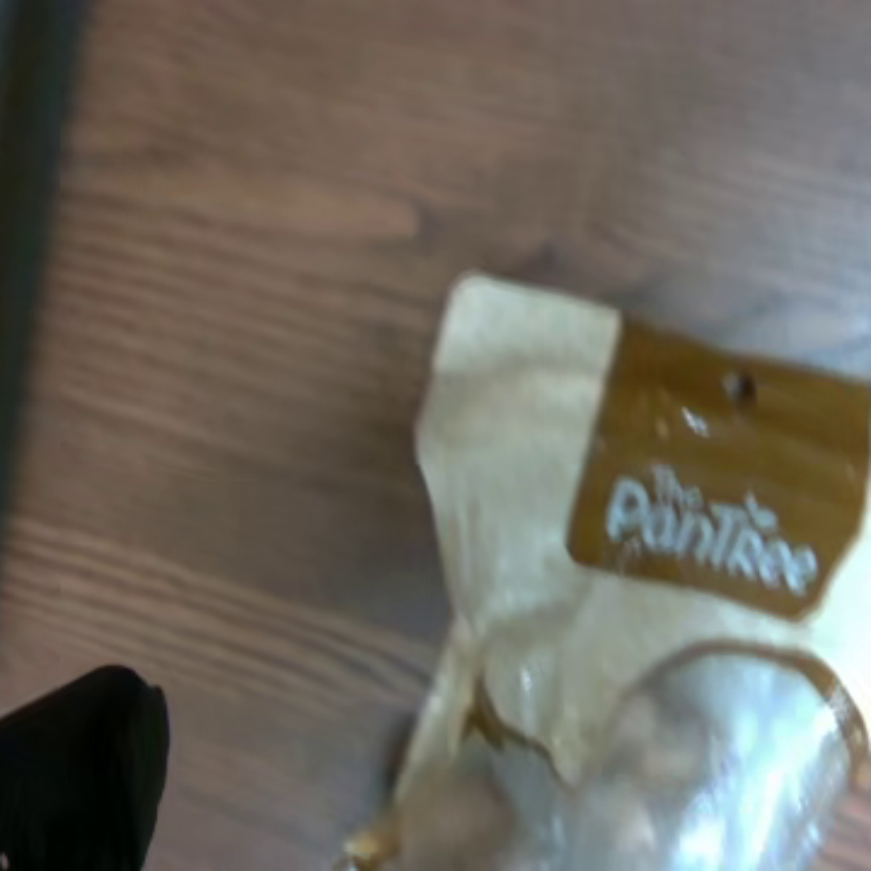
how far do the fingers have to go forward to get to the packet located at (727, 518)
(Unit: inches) roughly 3.4 in
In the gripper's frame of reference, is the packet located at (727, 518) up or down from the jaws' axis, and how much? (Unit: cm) down: 2.6 cm
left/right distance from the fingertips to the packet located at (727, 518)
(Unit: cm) right: 4.8 cm
